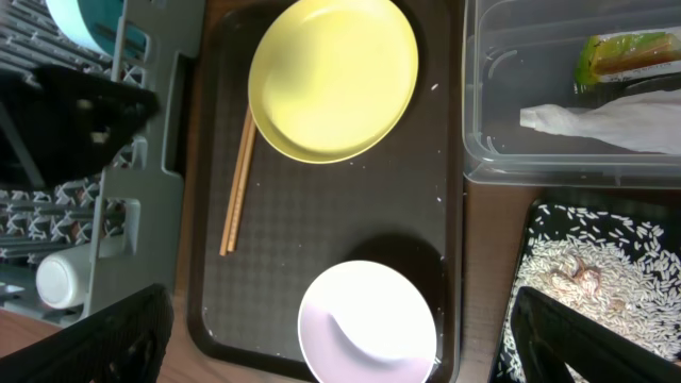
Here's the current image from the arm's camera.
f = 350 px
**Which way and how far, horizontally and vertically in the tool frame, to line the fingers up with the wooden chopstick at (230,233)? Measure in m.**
Left 0.124 m, then down 0.137 m.

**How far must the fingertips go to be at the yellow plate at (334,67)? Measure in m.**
Approximately 0.317 m.

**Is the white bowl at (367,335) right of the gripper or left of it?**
Right.

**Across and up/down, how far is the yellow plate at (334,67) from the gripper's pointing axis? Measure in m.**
Left 0.005 m, then up 0.038 m.

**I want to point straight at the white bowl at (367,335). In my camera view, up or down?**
Down.

